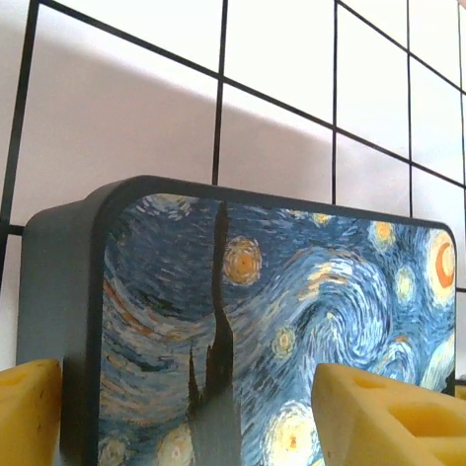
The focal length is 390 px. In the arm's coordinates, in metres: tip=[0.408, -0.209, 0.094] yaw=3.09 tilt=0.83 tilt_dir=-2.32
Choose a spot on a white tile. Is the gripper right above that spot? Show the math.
White tile: at (278, 49)
Spot straight below the gripper: (189, 381)
Gap right in the image ≈ 0.121 m
Gap up in the image ≈ 0.172 m
Image right, in the arm's axes = (cos(yaw), sin(yaw)) = (cos(3.09), sin(3.09)) = (-0.999, 0.052)
Image up, in the arm's axes = (-sin(yaw), cos(yaw)) = (-0.052, -0.999)
Move = gap right × image right + gap up × image up = 0.121 × (-0.999, 0.052) + 0.172 × (-0.052, -0.999) = (-0.130, -0.166) m
Target = tip + move = (0.408, -0.209) + (-0.130, -0.166) = (0.278, -0.375) m
Distance to move = √((-0.130)² + (-0.166)²) = 0.211 m
Lined up (within 0.02 m)? 0.211 ≥ 0.02, so no
